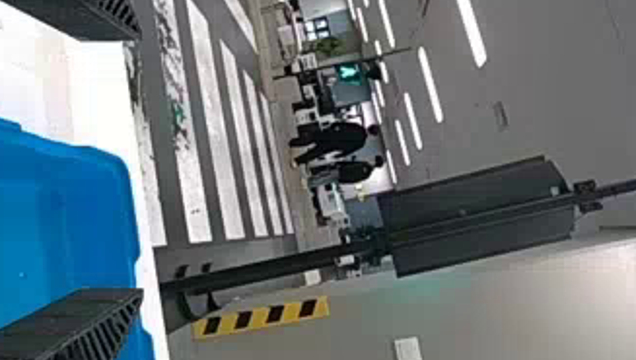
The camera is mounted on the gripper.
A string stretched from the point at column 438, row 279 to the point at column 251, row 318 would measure 1.06 meters.
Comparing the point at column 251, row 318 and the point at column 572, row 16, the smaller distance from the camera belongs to the point at column 251, row 318.
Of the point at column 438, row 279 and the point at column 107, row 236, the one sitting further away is the point at column 438, row 279.
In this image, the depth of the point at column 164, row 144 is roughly 2.59 meters.
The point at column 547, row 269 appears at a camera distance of 2.26 meters.
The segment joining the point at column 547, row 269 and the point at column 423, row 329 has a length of 0.72 meters.
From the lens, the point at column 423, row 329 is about 2.31 meters away.
